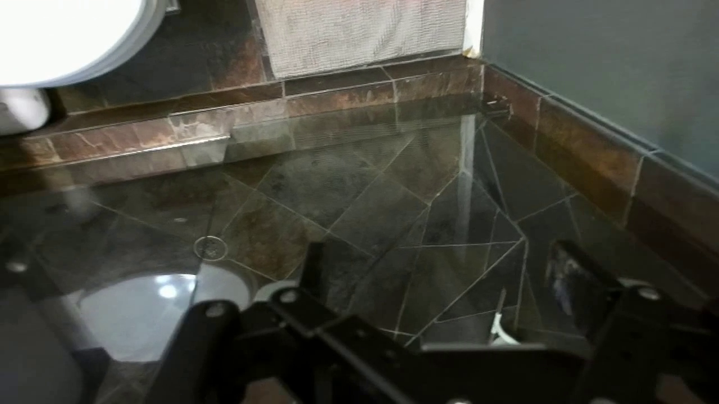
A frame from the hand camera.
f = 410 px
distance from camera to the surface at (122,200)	117.1 cm
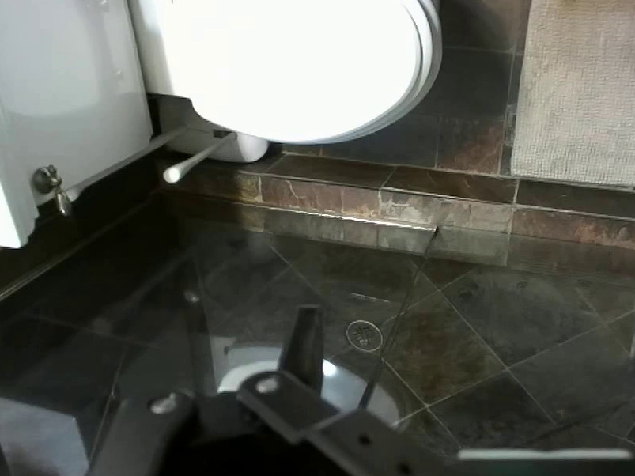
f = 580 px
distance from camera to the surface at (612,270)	122.6 cm
